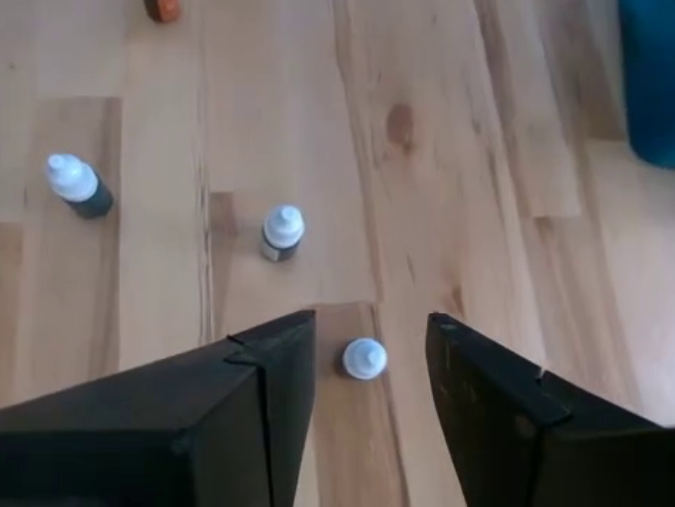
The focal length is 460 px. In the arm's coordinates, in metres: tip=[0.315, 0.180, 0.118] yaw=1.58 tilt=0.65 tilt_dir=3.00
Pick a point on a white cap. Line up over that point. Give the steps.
White cap: pixel (363, 352)
Going straight down, the gripper lands at: (324, 361)
Error right in the picture ~ 0.012 m
Error up in the picture ~ 0.002 m
Picture right, in the arm's axes = (cos(yaw), sin(yaw)) = (cos(1.58), sin(1.58)) = (-0.009, 1.000)
Picture up, in the arm's axes = (-sin(yaw), cos(yaw)) = (-1.000, -0.009)
Move = error right * picture right + error up * picture up = 0.012 * (-0.009, 1.000) + 0.002 * (-1.000, -0.009) = (-0.002, 0.012) m
Goal = tip + move = (0.315, 0.180) + (-0.002, 0.012) = (0.313, 0.192) m
Length of the move = sqrt((-0.002)**2 + 0.012**2) = 0.012 m
Already lined up (within 0.02 m)? 0.012 < 0.02, so yes
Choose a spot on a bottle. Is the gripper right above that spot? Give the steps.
Bottle: pixel (76, 184)
Going straight down, the gripper lands at: (324, 361)
Error right in the picture ~ -0.112 m
Error up in the picture ~ 0.070 m
Picture right, in the arm's axes = (cos(yaw), sin(yaw)) = (cos(1.58), sin(1.58)) = (-0.009, 1.000)
Picture up, in the arm's axes = (-sin(yaw), cos(yaw)) = (-1.000, -0.009)
Move = error right * picture right + error up * picture up = -0.112 * (-0.009, 1.000) + 0.070 * (-1.000, -0.009) = (-0.069, -0.113) m
Goal = tip + move = (0.315, 0.180) + (-0.069, -0.113) = (0.246, 0.067) m
Length of the move = sqrt((-0.069)**2 + (-0.113)**2) = 0.132 m
Lined up (within 0.02 m)? 0.132 >= 0.02, so no
